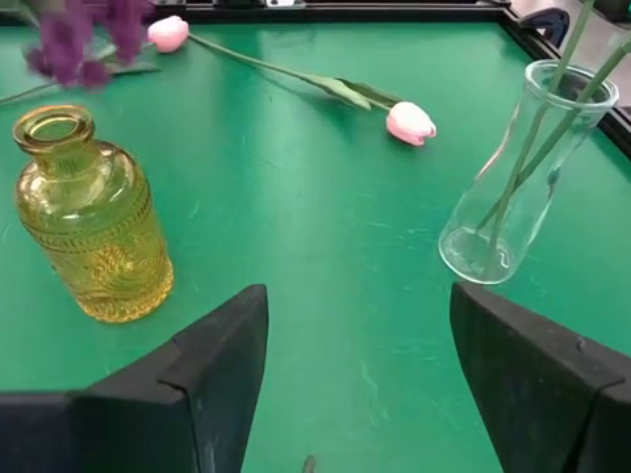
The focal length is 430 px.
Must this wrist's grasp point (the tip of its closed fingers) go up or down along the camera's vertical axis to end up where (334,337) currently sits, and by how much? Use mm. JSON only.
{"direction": "down", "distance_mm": 46}

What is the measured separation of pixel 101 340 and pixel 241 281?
9.3 centimetres

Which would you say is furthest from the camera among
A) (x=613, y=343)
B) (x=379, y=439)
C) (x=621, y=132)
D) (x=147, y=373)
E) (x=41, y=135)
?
(x=621, y=132)

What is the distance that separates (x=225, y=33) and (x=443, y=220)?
0.383 m

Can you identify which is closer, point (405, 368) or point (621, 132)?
point (405, 368)

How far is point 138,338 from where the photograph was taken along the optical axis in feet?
0.859

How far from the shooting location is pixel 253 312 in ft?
0.288

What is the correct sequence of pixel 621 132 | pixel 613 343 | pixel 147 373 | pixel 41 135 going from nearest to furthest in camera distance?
pixel 147 373
pixel 41 135
pixel 613 343
pixel 621 132

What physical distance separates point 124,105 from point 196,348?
16.52 inches

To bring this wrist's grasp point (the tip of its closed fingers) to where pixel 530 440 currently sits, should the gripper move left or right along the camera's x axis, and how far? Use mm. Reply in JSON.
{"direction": "right", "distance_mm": 27}

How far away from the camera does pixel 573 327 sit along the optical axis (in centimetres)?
28.8

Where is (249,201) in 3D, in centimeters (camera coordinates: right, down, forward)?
(-5.4, -2.8, 34.6)

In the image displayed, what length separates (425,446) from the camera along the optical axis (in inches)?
9.15

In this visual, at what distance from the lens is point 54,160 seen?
7.56 inches

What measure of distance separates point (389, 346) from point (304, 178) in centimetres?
16.6

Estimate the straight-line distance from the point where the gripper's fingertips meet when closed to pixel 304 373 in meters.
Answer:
0.159

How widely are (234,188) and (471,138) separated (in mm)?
240

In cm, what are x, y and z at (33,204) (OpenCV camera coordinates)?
(-13.5, -1.5, 20.1)

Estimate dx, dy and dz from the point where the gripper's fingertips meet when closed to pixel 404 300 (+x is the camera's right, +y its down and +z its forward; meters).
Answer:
(0.051, 0.025, 0.184)

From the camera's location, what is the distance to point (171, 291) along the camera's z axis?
0.936 ft

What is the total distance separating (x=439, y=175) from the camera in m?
0.384

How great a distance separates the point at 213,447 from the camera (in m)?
0.068

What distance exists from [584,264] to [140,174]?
32.1 cm

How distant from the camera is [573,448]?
2.45 inches

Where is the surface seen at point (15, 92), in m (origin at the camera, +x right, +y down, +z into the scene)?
(-0.305, -0.146, 0.426)

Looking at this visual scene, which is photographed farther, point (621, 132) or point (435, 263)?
point (621, 132)

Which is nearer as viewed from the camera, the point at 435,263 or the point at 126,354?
the point at 126,354
